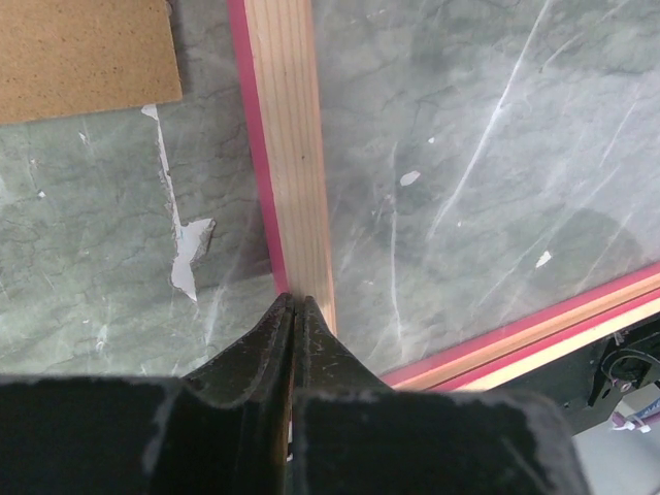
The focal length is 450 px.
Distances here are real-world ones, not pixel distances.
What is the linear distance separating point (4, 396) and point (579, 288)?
284mm

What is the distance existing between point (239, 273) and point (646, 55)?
7.33 inches

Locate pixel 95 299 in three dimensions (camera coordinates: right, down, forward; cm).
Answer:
(-7.5, 1.7, 13.9)

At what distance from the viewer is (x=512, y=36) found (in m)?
0.154

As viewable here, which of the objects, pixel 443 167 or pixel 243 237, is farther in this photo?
pixel 443 167

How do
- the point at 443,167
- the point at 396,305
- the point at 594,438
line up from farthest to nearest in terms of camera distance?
the point at 594,438 → the point at 396,305 → the point at 443,167

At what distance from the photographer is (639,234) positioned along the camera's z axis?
10.12 inches

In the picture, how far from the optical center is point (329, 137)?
14.4 cm

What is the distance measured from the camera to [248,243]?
0.499ft

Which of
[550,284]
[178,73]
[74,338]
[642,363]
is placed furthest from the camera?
[642,363]

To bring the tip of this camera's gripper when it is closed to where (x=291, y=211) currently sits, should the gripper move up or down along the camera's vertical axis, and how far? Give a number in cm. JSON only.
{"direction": "up", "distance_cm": 2.9}

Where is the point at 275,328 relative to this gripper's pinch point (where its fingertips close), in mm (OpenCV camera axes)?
(-2, 1, -41)

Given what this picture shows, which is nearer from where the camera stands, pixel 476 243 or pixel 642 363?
pixel 476 243

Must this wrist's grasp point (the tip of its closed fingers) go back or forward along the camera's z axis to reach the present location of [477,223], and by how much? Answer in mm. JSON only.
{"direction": "forward", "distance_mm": 46}

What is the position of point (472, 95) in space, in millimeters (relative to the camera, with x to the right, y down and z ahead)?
(50, -54, 159)

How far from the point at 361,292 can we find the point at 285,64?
0.102 metres

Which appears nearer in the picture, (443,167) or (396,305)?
(443,167)

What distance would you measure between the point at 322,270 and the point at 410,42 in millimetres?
77

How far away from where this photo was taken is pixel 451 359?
0.236m

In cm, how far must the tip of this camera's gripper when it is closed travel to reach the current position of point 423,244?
6.7

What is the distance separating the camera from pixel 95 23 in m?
0.099

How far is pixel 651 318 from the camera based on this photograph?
1.059 feet

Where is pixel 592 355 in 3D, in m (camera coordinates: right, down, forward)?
(0.182, 0.075, 0.313)

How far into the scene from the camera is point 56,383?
33mm

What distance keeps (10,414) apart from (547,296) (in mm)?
262

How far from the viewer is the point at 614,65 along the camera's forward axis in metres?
0.181

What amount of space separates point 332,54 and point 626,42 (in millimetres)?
127
